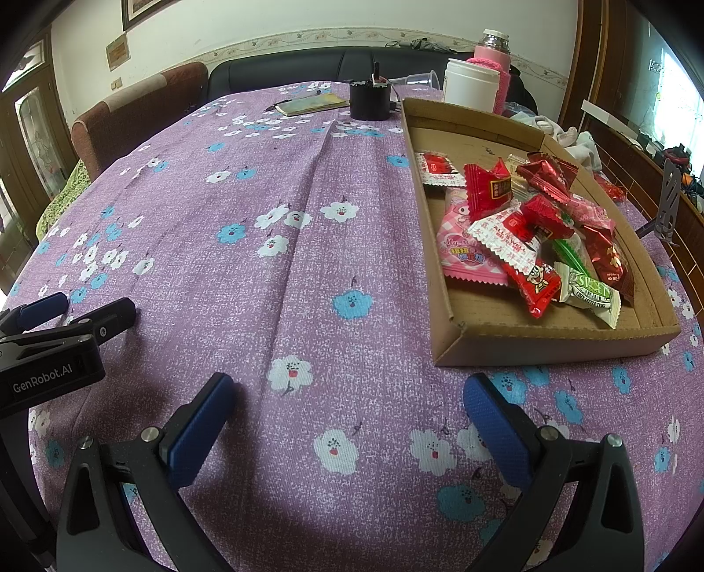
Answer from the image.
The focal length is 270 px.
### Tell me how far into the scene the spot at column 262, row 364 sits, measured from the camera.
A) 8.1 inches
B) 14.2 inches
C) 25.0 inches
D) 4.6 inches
D)

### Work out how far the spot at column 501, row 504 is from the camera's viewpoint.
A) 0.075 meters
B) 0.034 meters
A)

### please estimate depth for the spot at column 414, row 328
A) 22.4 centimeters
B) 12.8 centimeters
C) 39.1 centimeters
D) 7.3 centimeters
B)

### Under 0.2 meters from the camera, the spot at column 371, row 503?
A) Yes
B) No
A)

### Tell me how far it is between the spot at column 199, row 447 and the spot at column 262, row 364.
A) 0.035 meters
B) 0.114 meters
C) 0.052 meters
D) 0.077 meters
C)

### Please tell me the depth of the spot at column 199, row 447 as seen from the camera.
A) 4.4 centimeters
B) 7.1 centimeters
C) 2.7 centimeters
B)

